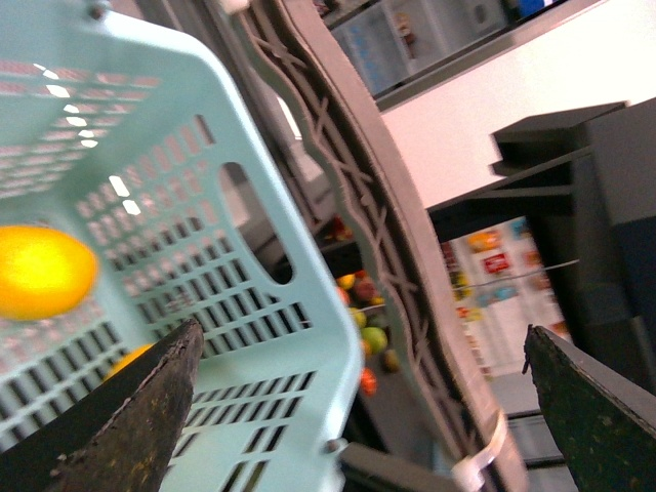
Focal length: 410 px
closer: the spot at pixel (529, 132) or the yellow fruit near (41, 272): The yellow fruit near (41, 272)
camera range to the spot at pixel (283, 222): 33 centimeters
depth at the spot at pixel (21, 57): 19 centimeters
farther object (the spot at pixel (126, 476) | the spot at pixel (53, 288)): The spot at pixel (53, 288)
